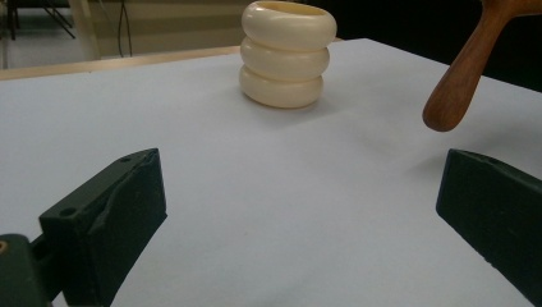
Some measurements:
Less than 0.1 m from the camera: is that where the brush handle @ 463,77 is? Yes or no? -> no
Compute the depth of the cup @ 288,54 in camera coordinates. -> approx. 0.285 m
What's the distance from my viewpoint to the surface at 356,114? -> approx. 0.331 m
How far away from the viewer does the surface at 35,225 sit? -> approx. 0.161 m
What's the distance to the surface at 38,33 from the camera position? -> approx. 2.541 m
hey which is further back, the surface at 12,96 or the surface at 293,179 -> the surface at 12,96
